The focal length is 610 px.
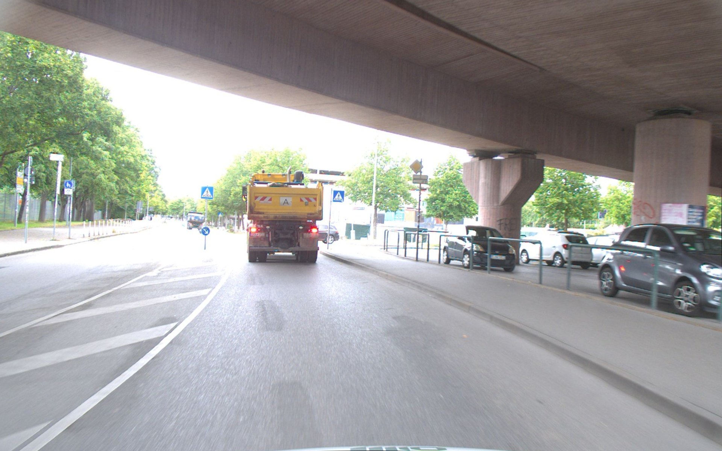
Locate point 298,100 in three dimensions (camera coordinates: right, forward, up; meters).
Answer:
(-2.41, 21.36, 4.06)

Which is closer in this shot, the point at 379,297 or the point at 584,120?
the point at 379,297

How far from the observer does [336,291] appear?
520 inches

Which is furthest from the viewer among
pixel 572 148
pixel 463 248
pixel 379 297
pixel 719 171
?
pixel 719 171

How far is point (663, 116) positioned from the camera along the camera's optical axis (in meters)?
17.8

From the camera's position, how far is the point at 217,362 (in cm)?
658

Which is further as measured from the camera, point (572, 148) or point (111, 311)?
point (572, 148)

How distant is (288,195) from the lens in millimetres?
20441

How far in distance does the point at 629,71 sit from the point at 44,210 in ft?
177

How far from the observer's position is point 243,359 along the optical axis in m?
6.80

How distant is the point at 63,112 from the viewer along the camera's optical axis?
34.9 m

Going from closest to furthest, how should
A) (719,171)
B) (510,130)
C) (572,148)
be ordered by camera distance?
(510,130)
(572,148)
(719,171)

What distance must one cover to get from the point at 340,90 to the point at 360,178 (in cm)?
4321

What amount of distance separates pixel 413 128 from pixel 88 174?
49513mm

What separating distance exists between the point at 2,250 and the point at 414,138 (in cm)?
1720

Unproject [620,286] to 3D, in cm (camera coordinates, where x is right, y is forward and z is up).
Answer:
(522, 1252, -126)

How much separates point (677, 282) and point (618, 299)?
145 cm

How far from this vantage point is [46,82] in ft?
95.8

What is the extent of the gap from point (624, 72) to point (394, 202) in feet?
159

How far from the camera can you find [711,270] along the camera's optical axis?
10074mm

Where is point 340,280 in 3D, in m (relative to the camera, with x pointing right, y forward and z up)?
(-0.68, 15.65, -1.44)

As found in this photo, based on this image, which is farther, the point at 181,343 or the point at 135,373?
the point at 181,343

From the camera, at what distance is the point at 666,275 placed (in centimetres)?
1089
